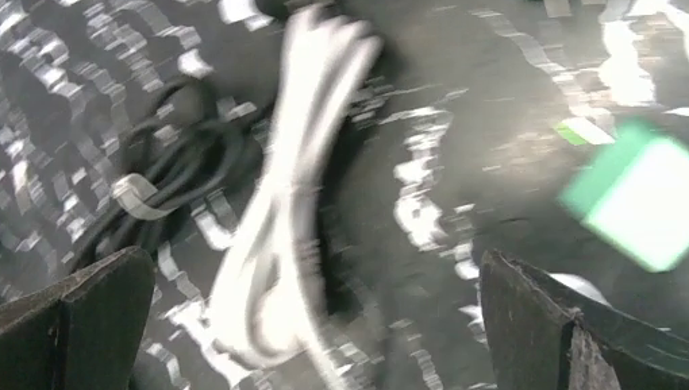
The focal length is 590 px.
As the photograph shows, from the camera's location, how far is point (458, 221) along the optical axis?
0.27m

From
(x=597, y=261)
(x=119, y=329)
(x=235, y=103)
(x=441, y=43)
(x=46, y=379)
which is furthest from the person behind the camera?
(x=235, y=103)

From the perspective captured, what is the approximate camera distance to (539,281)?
118 mm

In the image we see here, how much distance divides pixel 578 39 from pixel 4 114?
15.46 inches

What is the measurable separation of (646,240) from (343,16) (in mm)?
171

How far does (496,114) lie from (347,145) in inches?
2.97

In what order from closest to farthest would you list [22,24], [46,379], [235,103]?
[46,379] < [235,103] < [22,24]

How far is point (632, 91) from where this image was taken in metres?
0.23

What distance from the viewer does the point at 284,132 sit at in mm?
260

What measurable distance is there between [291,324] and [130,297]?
14.5cm

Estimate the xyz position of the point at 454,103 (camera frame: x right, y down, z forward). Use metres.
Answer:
(0.050, -0.042, 0.268)

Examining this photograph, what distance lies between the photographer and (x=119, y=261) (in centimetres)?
13.2

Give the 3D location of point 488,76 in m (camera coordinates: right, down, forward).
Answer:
(0.064, -0.053, 0.259)

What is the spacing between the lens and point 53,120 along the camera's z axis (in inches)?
15.78

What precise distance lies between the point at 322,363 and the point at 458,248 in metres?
0.08

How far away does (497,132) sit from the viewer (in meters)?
0.26

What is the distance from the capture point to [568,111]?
245mm

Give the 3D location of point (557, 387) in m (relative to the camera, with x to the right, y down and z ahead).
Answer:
(0.036, 0.032, 0.098)

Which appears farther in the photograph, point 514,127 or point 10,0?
point 10,0

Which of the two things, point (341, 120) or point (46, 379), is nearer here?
point (46, 379)

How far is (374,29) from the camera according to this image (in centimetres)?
28.3

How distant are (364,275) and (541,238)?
0.09 metres

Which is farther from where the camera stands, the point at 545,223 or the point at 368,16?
the point at 368,16
